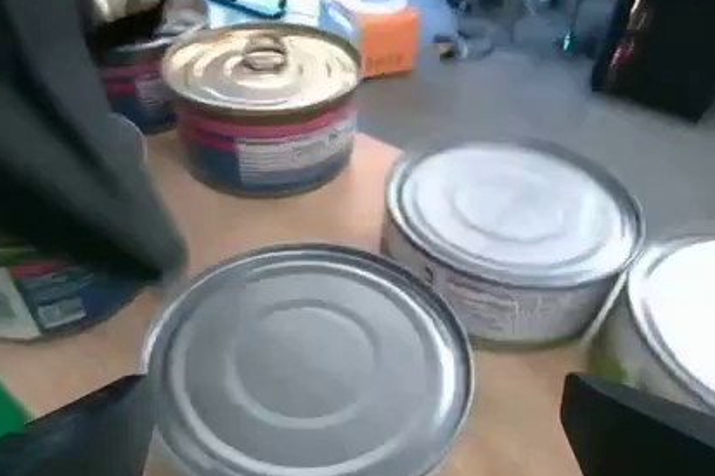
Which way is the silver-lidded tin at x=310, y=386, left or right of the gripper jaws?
Left.
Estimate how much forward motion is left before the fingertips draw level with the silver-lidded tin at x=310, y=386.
2.1 cm.
